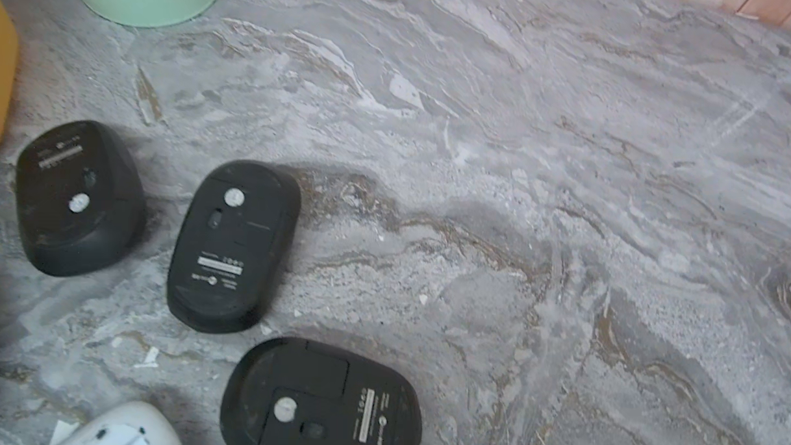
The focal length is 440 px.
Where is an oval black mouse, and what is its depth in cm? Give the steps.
Position in the image: (236, 232)
Opposite edges: (202, 331), (261, 163)
Size in the image = √((261 - 202)² + (331 - 163)²) = 178 px
Real size ≈ 9.4 cm
Depth = focal length × real size / size in the image = 440 × 9.4 / 178 = 23.2 cm
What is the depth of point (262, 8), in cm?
36.6
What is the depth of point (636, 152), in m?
0.365
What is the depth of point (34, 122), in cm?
28.4
